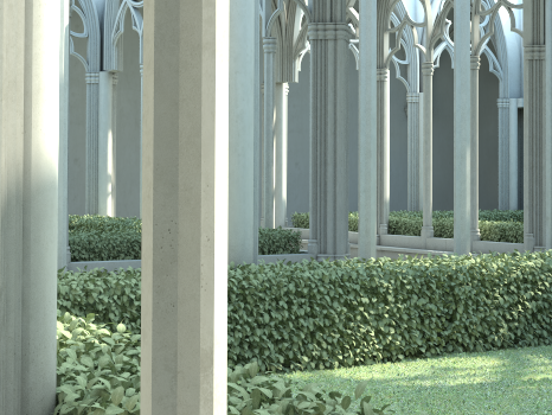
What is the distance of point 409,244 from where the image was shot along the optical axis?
21.4 metres

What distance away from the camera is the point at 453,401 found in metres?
7.73

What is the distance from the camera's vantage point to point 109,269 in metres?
14.0

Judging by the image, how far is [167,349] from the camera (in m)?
2.26

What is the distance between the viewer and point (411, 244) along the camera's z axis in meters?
21.4

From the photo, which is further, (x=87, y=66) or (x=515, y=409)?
(x=87, y=66)

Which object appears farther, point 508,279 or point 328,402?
point 508,279

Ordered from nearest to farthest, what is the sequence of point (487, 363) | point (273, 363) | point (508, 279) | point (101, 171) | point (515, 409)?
point (515, 409), point (273, 363), point (487, 363), point (508, 279), point (101, 171)

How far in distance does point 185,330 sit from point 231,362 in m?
6.29

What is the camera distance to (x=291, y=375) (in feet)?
28.5

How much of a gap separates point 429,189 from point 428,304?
11.6 m

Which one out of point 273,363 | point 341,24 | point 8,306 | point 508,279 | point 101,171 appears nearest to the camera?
point 8,306

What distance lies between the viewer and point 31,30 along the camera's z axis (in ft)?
12.1

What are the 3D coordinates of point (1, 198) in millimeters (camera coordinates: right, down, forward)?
(-914, -29, 3467)

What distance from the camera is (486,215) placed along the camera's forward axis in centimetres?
2807

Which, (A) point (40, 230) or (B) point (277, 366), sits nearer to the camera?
(A) point (40, 230)

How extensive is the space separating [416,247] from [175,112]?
63.2 feet

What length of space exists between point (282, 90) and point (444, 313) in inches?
622

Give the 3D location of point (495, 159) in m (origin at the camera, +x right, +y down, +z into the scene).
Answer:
(7.36, -1.62, 35.55)

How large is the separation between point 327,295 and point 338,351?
1.63ft

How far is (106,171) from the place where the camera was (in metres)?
22.8

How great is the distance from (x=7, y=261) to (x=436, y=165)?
31.2 m

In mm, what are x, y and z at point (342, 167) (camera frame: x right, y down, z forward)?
(1001, -599, 15824)
